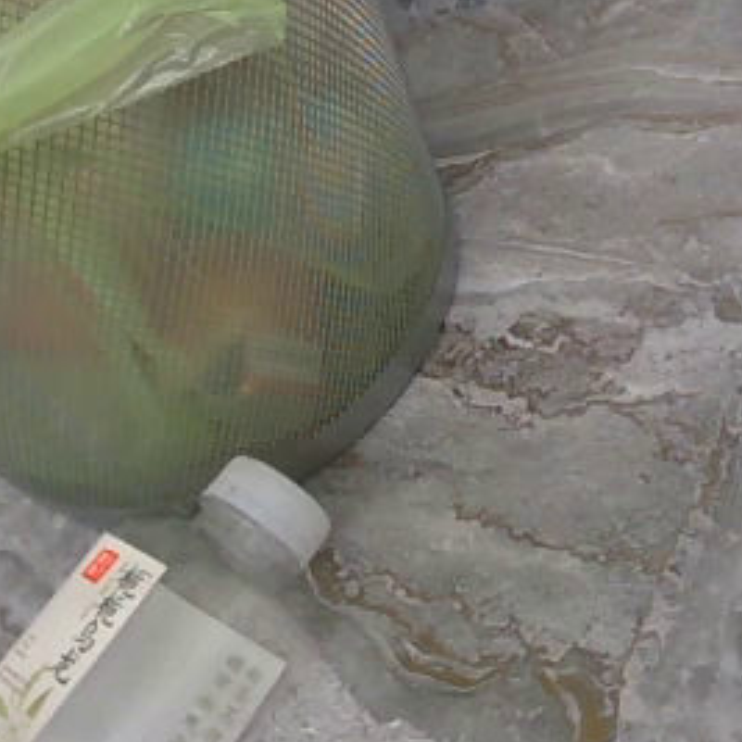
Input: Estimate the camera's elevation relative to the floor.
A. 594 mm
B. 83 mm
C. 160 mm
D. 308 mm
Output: D
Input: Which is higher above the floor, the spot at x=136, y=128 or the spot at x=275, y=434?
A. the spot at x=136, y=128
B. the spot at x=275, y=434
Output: A
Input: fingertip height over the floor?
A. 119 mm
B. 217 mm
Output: B
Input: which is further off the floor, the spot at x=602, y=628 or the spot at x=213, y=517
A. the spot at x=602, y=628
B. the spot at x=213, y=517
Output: B
